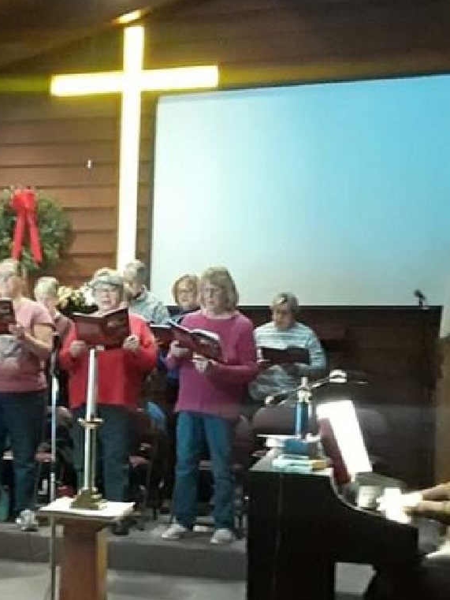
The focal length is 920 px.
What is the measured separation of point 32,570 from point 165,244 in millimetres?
2681

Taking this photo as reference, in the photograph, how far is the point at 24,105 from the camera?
6.51m

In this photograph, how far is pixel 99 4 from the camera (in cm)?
614

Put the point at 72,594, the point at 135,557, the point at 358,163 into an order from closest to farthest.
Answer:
the point at 72,594
the point at 135,557
the point at 358,163

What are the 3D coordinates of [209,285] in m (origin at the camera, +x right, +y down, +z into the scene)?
(-0.07, -0.06, 3.95)

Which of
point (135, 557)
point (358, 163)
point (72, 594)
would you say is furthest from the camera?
point (358, 163)

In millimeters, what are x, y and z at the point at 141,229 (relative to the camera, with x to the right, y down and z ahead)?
(-557, -471, 6135)

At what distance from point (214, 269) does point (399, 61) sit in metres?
2.45

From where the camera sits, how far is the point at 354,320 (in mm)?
5679

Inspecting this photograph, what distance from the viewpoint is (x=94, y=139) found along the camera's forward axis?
250 inches

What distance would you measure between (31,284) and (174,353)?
2.59 meters

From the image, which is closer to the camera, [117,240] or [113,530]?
[113,530]

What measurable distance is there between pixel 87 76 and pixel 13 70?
31.5 inches

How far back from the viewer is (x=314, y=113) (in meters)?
5.83

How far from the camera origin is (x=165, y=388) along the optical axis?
4948 millimetres

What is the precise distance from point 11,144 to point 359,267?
8.62 ft

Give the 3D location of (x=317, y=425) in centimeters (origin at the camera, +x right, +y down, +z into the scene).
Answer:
(28, 38, 280)

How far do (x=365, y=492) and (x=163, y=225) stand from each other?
12.2ft

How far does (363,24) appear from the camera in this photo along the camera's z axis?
590 centimetres

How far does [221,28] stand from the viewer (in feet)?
20.4

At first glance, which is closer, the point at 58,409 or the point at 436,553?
the point at 436,553

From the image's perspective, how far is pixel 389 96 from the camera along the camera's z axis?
18.6 ft

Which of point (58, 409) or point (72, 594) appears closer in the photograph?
point (72, 594)
